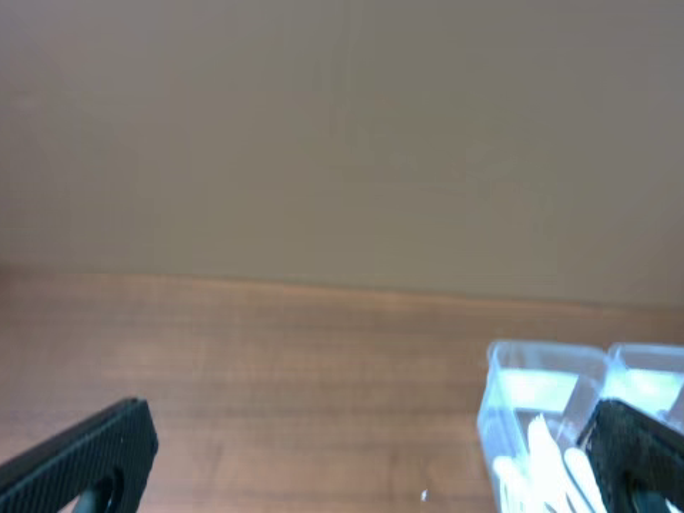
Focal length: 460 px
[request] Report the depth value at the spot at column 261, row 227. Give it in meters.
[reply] approximately 0.651 m
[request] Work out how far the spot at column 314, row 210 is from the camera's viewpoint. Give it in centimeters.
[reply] approximately 63.6 cm
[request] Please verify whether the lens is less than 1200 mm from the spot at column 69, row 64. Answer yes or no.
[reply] yes
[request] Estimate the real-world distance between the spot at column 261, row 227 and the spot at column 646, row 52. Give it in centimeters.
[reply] approximately 52.7 cm
